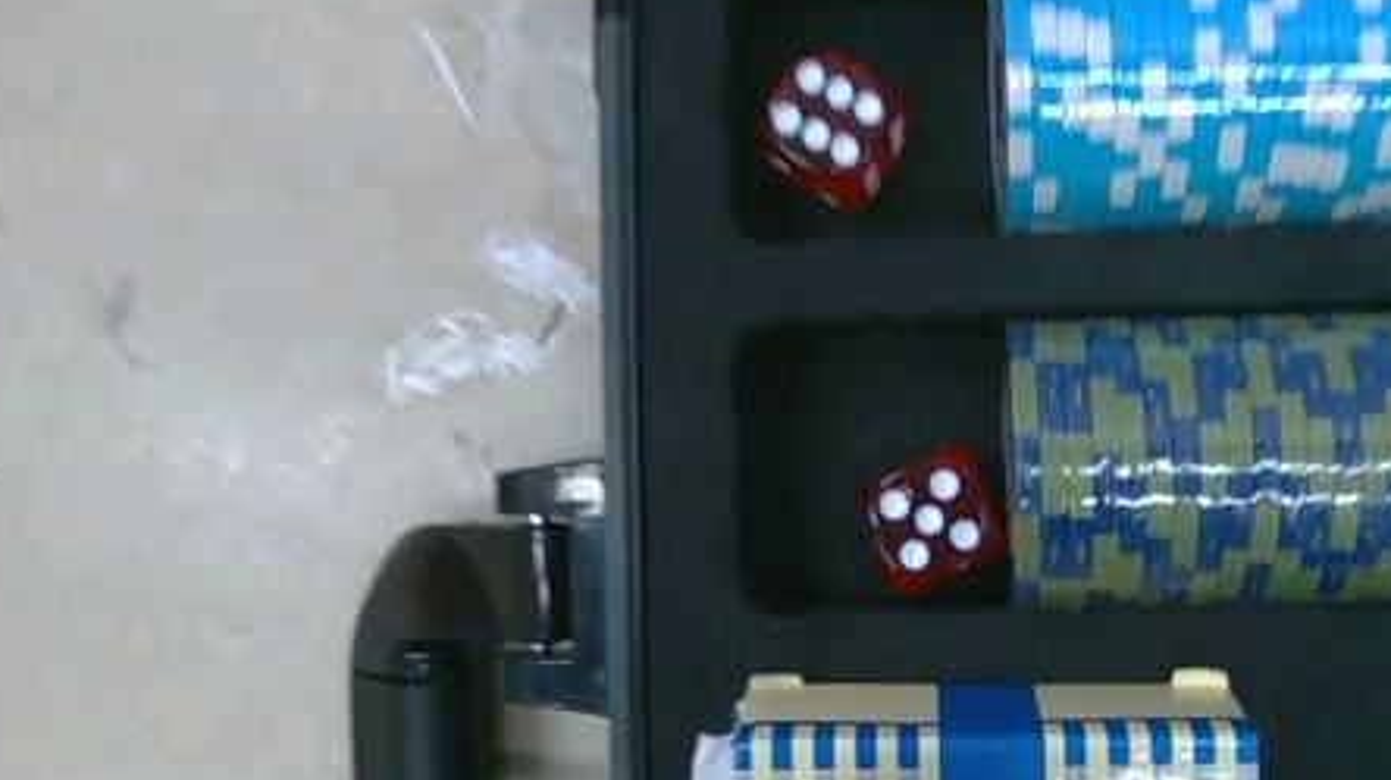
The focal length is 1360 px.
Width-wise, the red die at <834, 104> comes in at 0.020 m.
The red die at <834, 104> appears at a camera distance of 0.194 m.
